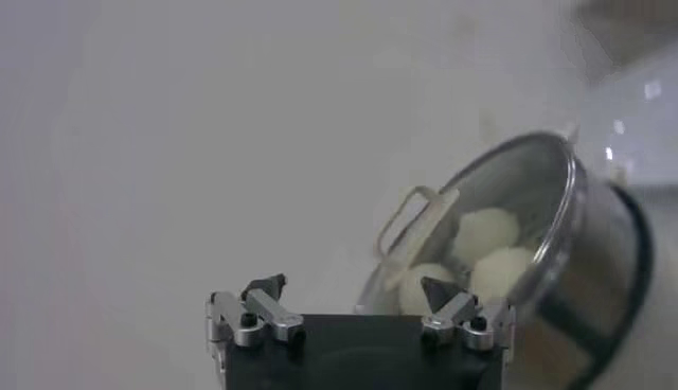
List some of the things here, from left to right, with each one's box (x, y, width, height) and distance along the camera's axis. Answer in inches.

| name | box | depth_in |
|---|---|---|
| white ball | [398, 263, 55, 53] | 16.5 |
| white ball | [452, 208, 68, 60] | 16.9 |

